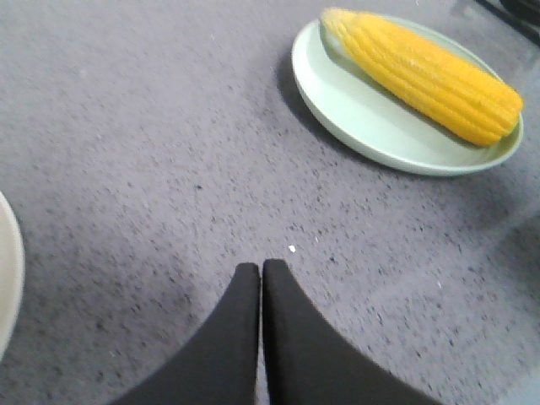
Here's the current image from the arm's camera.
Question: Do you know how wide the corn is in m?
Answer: Something like 0.052 metres.

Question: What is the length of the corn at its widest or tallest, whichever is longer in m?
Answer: Looks like 0.184 metres.

